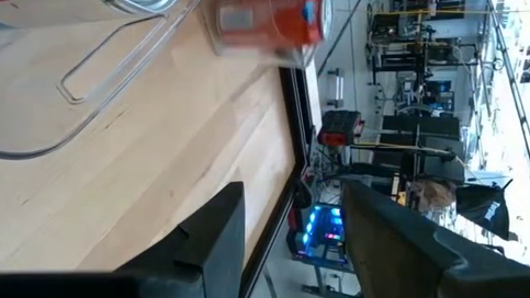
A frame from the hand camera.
Please tell me if, in the camera image, the end effector must shift up or down to be aimed at the red can at <286, 22>. -> up
Give the along-axis distance from the fingertip plane to the red can at <286, 22>. -> 30.3 centimeters
